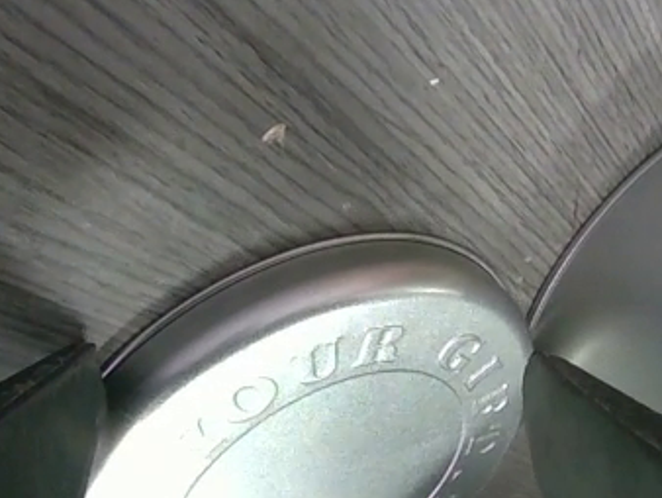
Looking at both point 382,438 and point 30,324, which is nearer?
point 30,324

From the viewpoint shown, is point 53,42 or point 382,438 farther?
point 382,438

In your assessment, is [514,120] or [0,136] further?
[514,120]

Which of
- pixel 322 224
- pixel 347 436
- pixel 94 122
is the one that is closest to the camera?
pixel 94 122

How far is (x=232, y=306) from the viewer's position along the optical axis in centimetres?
14.8

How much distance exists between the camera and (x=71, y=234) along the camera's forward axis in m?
0.132

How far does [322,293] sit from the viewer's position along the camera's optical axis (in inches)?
5.99

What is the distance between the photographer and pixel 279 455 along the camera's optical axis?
171 millimetres

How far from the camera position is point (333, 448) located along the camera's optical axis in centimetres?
18.0

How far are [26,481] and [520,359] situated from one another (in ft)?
0.422

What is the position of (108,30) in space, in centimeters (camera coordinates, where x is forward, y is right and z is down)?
(11.5, -3.3, -3.3)

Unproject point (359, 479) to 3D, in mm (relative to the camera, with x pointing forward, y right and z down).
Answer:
(194, 7, 59)

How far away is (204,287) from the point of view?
153 mm

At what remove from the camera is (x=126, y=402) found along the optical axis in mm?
146

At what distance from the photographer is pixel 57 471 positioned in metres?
0.120

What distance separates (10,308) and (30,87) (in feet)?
0.136

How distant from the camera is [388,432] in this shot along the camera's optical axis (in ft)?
0.616

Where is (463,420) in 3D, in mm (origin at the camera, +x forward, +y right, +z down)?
(203, 35, 45)

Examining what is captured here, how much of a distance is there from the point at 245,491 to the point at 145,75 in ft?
0.320

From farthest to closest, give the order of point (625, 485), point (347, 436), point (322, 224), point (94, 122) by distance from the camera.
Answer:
point (347, 436)
point (322, 224)
point (94, 122)
point (625, 485)

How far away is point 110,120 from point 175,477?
7.7cm

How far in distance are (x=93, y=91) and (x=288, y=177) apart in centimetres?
4.1

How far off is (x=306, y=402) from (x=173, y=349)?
0.034 meters
